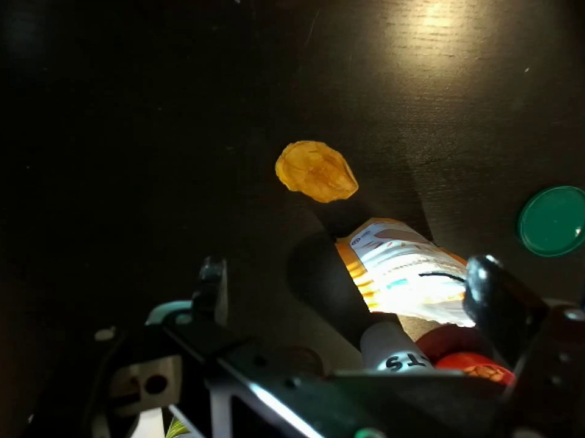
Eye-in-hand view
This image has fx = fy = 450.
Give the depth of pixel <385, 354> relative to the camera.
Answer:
Roughly 503 mm
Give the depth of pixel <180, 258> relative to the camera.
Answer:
Roughly 513 mm
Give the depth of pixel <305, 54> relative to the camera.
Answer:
Roughly 457 mm
